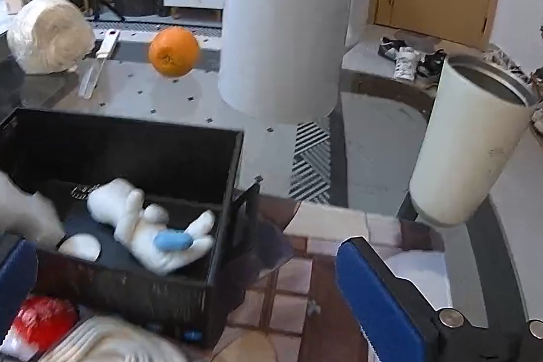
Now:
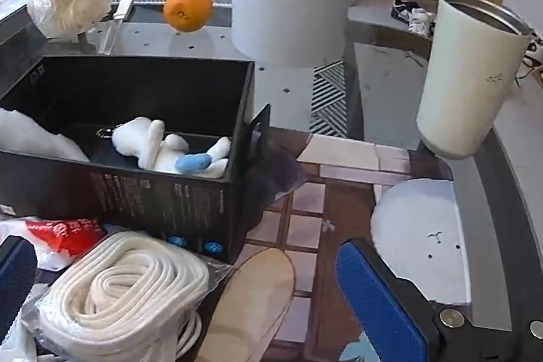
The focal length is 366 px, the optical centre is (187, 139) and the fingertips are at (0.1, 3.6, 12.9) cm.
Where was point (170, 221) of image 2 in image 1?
[148, 309]
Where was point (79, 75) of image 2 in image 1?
[55, 130]
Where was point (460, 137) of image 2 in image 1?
[455, 207]
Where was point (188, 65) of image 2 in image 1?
[172, 129]
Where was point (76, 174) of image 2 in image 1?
[46, 257]
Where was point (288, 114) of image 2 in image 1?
[270, 159]
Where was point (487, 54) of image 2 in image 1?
[492, 126]
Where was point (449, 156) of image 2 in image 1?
[441, 225]
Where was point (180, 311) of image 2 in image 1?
out of view
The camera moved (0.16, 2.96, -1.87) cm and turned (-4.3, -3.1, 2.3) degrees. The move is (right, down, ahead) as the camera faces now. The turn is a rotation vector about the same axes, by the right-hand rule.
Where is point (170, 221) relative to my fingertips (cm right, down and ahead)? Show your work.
Match in image 1: (148, 309)
Lens distortion: too large to triangulate
Estimated depth: about 19.5 cm
Right of the camera = (x - centre x) * depth / focal length = (170 - 187) * 19.5 / 366 = -0.9 cm
Down from the camera = (y - centre y) * depth / focal length = (221 - 139) * 19.5 / 366 = 4.4 cm
Offset = (right, down, depth) - fingertips = (-0.9, 4.4, 19.5) - (0.1, 3.6, 12.9) = (-1.0, 0.8, 6.6) cm
Is that point where the fingertips would close? no
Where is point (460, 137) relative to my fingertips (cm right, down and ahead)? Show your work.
Match in image 1: (455, 207)
Lens distortion: too large to triangulate
Estimated depth: about 24.1 cm
Right of the camera: about 22.6 cm
Down from the camera: about -0.2 cm
Offset = (right, down, depth) - fingertips = (22.6, -0.2, 24.1) - (0.1, 3.6, 12.9) = (22.5, -3.8, 11.2) cm
Is that point where the fingertips would close? no
